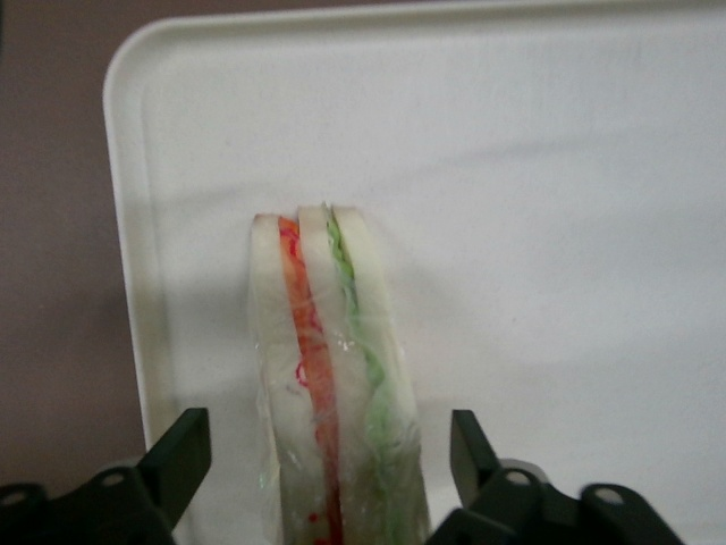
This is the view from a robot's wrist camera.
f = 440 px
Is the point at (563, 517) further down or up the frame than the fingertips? In the frame, the point at (563, 517) appears further down.
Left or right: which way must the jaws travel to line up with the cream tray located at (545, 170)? Easy: right.
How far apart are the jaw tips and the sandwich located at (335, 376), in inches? Around 0.9 inches to the sandwich located at (335, 376).
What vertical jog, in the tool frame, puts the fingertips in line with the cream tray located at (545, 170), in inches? It's 3.7 inches up in the gripper's frame.
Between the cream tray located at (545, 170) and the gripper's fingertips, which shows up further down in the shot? The gripper's fingertips are further down in the shot.
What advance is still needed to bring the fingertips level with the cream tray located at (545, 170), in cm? 5.3 centimeters from the fingertips.
